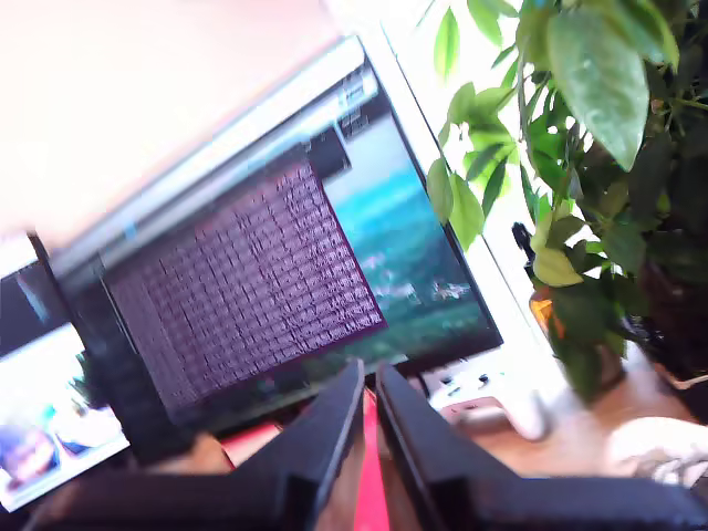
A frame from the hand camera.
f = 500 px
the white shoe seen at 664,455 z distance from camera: 26.8 cm
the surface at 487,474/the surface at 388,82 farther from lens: The surface at 388,82
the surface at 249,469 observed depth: 7.6 cm
